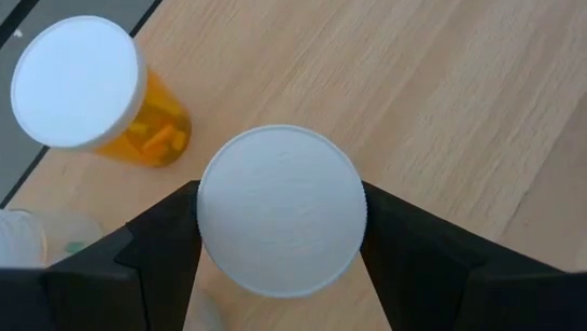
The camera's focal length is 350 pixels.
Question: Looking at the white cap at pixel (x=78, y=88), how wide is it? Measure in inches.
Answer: 1.7in

